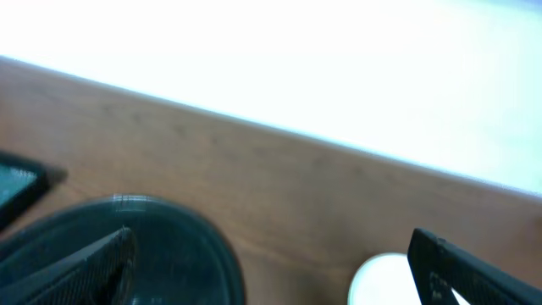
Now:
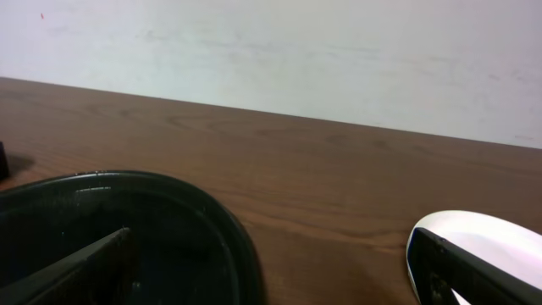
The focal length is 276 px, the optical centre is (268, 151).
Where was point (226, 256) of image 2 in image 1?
[221, 278]
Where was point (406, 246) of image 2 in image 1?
[351, 280]
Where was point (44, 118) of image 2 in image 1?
[66, 119]
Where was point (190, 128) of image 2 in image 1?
[195, 141]
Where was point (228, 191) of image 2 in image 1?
[225, 215]
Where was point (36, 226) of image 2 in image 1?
[82, 243]
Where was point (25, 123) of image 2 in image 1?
[51, 125]
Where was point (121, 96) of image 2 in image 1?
[132, 94]
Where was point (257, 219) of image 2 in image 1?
[246, 244]
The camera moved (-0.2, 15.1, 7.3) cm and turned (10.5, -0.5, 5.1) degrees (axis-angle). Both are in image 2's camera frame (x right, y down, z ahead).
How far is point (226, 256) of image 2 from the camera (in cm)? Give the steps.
Match in image 1: (221, 278)
Lens distortion: small
Without the rotation = (221, 278) rotated by (-10.5, 0.5, -5.1) degrees = (233, 350)
Disparity in y = 350 - 256 = 94 px
Pixels from centre = 350 - 151 = 199 px
Depth = (focal length * move down - pixels from centre * move ahead) / disparity = (276 * 15.1 - 199 * 7.3) / 94 = (4167.6 - 1452.7) / 94 = 2714.9 / 94 = 28.9 cm
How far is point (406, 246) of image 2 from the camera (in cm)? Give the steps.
Match in image 1: (351, 280)
Lens distortion: small
Without the rotation = (351, 280) rotated by (-10.5, 0.5, -5.1) degrees = (378, 339)
Disparity in y = 339 - 246 = 93 px
Pixels from centre = 339 - 151 = 188 px
Depth = (focal length * move down - pixels from centre * move ahead) / disparity = (276 * 15.1 - 188 * 7.3) / 93 = (4167.6 - 1372.4) / 93 = 2795.2 / 93 = 30.1 cm
